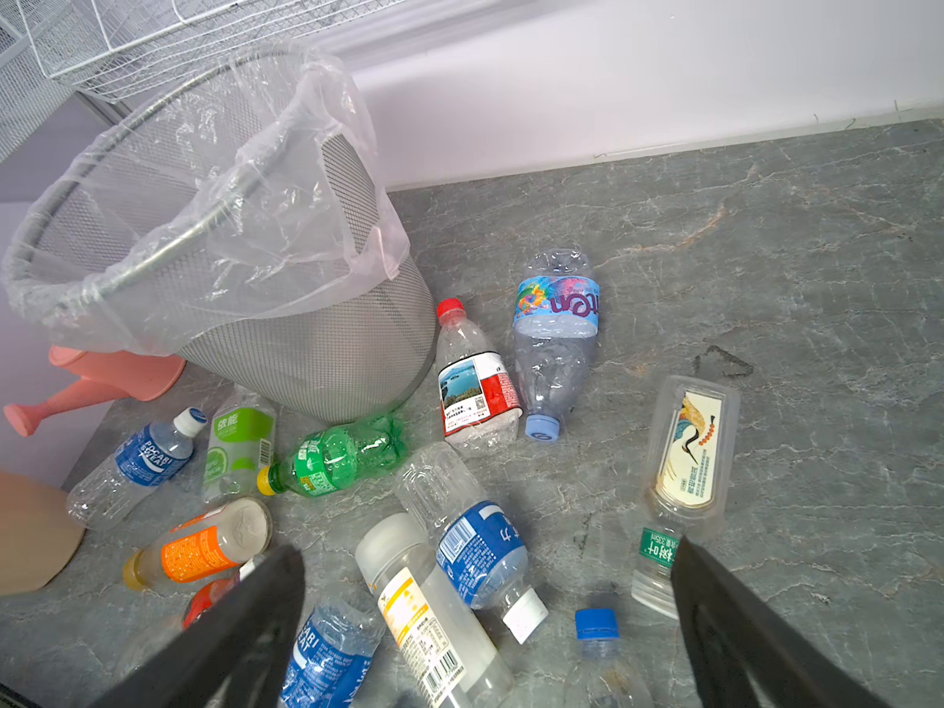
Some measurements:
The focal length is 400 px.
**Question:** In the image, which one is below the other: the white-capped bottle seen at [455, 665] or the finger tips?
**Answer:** The white-capped bottle seen at [455, 665]

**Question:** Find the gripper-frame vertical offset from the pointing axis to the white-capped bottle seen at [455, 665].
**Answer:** Down by 9.0 in

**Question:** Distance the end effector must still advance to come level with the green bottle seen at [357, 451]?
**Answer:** Roughly 10.1 in

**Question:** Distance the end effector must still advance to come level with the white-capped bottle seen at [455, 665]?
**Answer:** Roughly 3.7 in

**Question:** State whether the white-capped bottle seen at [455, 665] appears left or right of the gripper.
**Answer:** Left

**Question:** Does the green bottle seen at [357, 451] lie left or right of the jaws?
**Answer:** Left

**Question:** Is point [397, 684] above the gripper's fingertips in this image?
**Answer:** No

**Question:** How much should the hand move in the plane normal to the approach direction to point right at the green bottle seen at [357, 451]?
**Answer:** Left by 5.2 in and down by 7.3 in

